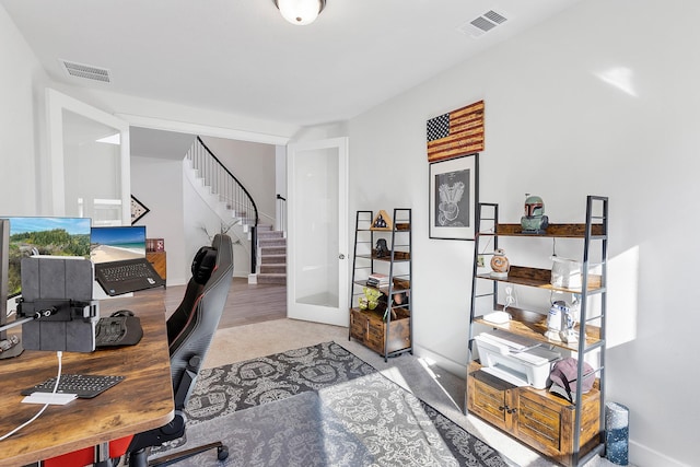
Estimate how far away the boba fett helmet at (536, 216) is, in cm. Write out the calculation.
Endpoints: (534, 195), (534, 234)
True size ≈ 21.1 cm
Size in the image = 234 - 195 = 39 px
Focal length ≈ 340 px
Depth = focal length × true size / size in the image = 340 × 21.1 / 39 = 183.9 cm
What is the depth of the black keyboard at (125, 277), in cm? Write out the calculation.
Endpoints: (95, 280), (158, 273)
True size ≈ 35.2 cm
Size in the image = √((158 - 95)² + (280 - 273)²) = 63 px
Depth = focal length × true size / size in the image = 340 × 35.2 / 63 = 190.0 cm
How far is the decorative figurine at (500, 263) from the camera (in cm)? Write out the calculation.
Endpoints: (498, 249), (503, 278)
True size ≈ 18.8 cm
Size in the image = √((503 - 498)² + (278 - 249)²) = 29 px
Depth = focal length × true size / size in the image = 340 × 18.8 / 29 = 220.4 cm
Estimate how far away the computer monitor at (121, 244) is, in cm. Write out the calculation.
Endpoints: (90, 244), (146, 243)
True size ≈ 34.1 cm
Size in the image = √((146 - 90)² + (244 - 243)²) = 56 px
Depth = focal length × true size / size in the image = 340 × 34.1 / 56 = 207.0 cm
